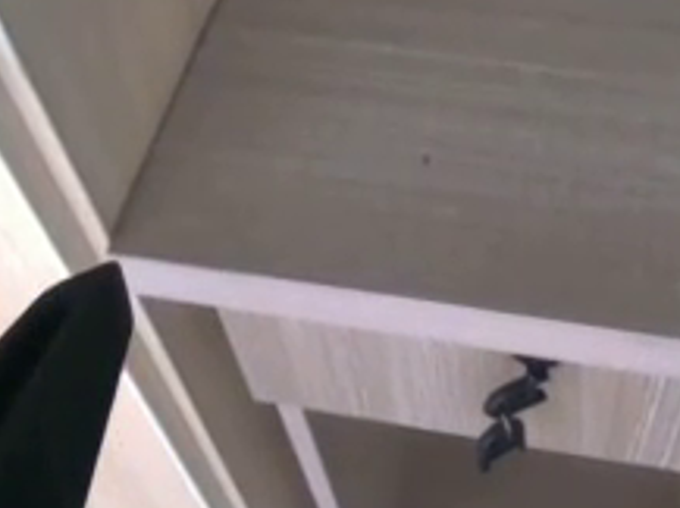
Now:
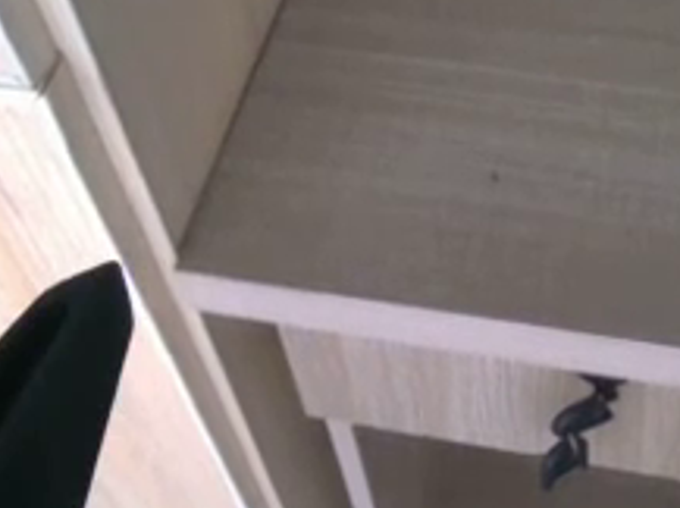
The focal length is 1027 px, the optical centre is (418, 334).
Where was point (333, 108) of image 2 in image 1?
[270, 92]
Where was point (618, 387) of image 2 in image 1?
[551, 368]
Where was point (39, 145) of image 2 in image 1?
out of view
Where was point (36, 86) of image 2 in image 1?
out of view
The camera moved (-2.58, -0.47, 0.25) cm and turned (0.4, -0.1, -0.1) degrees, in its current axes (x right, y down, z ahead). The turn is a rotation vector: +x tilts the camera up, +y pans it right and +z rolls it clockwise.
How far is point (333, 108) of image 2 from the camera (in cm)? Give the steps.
In image 1: (270, 92)
Lens distortion: small
Corrected for the turn = (270, 92) rotated by (-0.4, 0.1, 0.1) degrees = (272, 99)
Shift in x = 272 − 333 = -61 px
Pixels from centre = 272 − 418 = -146 px
Depth = (focal length × move right − pixels from centre × move ahead) ÷ shift = (1027 × (-2.58) − (-146) × 0.25) ÷ (-61) = (-2649.66 − (-36.5)) ÷ (-61) = -2613.16 ÷ (-61) = 42.8 cm
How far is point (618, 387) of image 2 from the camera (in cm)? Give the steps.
In image 1: (551, 368)
Lens distortion: small
Corrected for the turn = (551, 368) rotated by (-0.4, 0.1, 0.1) degrees = (553, 375)
Shift in x = 553 − 618 = -65 px
Pixels from centre = 553 − 418 = 135 px
Depth = (focal length × move right − pixels from centre × move ahead) ÷ shift = (1027 × (-2.58) − 135 × 0.25) ÷ (-65) = (-2649.66 − 33.75) ÷ (-65) = -2683.41 ÷ (-65) = 41.3 cm
